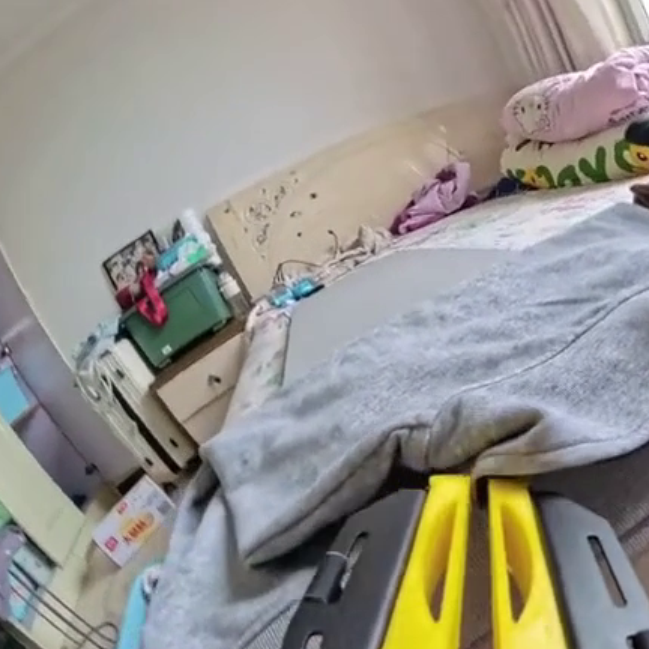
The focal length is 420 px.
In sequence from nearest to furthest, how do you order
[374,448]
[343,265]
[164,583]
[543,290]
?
[374,448], [164,583], [543,290], [343,265]

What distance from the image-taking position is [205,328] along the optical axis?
7.829 ft

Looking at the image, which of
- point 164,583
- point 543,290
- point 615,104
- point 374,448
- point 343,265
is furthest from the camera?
point 343,265

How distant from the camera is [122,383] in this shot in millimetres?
2185

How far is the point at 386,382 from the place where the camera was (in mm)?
342

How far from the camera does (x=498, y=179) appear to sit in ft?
8.394

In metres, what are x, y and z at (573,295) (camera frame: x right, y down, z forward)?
(0.210, -0.037, 0.331)

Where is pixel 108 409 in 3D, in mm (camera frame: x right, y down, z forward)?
(-1169, 356, 2176)

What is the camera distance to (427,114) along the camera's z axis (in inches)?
104.22

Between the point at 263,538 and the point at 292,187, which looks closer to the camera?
the point at 263,538

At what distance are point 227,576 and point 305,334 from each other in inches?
30.30

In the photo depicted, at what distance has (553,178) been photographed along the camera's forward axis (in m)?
1.711

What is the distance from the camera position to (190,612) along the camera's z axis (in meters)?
0.235

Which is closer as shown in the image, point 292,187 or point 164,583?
point 164,583

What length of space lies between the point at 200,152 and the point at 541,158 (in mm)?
1925

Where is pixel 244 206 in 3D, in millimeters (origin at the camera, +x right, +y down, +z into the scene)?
(-504, -717, 2642)

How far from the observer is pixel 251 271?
2.655m

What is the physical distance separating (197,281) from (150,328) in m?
0.354

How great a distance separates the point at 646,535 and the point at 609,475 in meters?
0.040

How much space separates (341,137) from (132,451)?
84.40 inches

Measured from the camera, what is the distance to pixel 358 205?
2.633 meters

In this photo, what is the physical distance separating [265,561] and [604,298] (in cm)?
31.7
